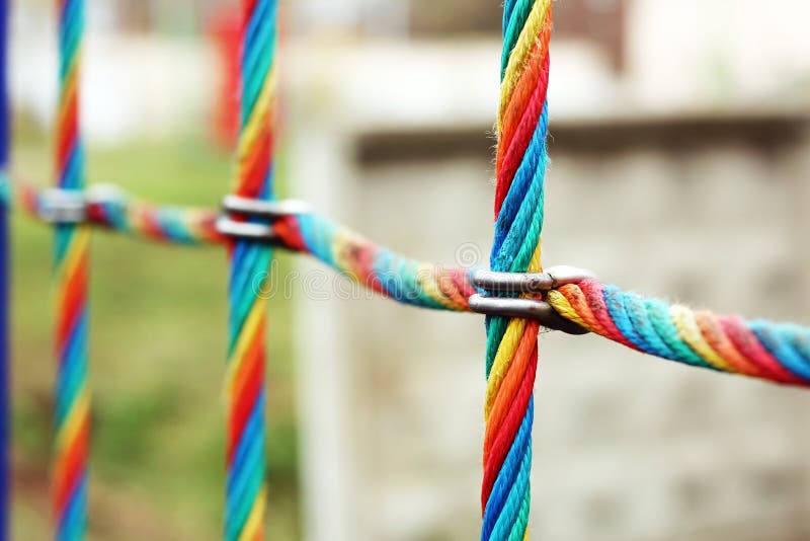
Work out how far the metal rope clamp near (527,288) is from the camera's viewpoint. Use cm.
The metal rope clamp near (527,288) sits about 52 cm away.

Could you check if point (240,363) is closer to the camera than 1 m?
Yes

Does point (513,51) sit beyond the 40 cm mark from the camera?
Yes

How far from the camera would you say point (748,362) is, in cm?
48 cm.

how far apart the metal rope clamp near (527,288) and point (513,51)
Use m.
Just about 0.08 m.

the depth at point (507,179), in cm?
Depth: 53 cm.

